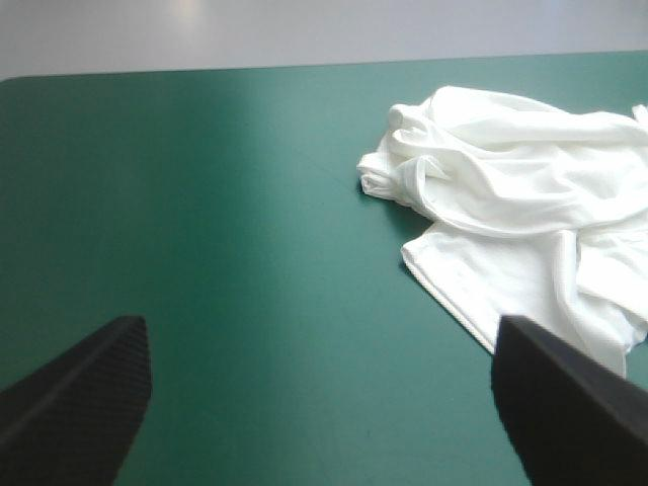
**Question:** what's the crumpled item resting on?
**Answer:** The crumpled white cloth is lying on the dark green surface.

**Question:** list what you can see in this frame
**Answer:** A crumpled white cloth, a dark green surface, two dark gripper fingers and a pale grey strip along the top.

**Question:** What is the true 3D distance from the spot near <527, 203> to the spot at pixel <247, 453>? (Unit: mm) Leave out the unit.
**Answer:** 284

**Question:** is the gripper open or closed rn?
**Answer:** Open, jaws wide apart.

